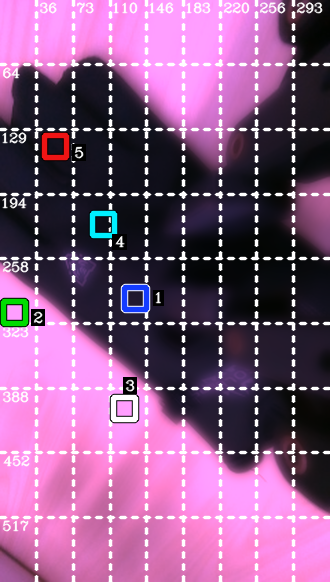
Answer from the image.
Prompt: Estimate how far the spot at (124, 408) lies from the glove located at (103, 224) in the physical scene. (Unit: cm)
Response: roughly 12.1 cm

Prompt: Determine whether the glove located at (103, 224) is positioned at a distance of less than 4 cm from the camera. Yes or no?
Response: no

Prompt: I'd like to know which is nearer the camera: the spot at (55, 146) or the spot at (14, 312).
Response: the spot at (55, 146)

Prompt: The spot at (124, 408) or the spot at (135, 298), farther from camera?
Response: the spot at (124, 408)

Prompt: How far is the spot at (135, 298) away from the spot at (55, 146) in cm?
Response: roughly 6.3 cm

